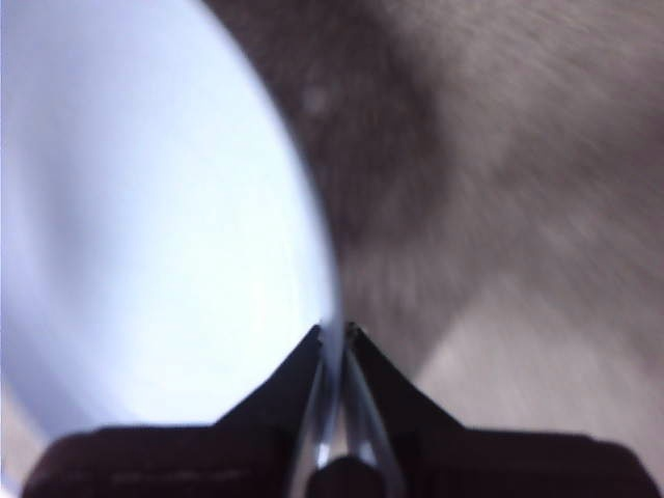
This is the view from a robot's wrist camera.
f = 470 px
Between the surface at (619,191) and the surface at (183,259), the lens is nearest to the surface at (619,191).
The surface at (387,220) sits 5.8 inches from the camera.
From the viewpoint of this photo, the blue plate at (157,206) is 6.4 inches away.
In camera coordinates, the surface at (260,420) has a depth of 3.2 inches.
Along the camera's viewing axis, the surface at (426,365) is 6.2 inches out.
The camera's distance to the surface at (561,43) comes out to 4.6 inches.
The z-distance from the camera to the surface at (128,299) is 7.1 inches.
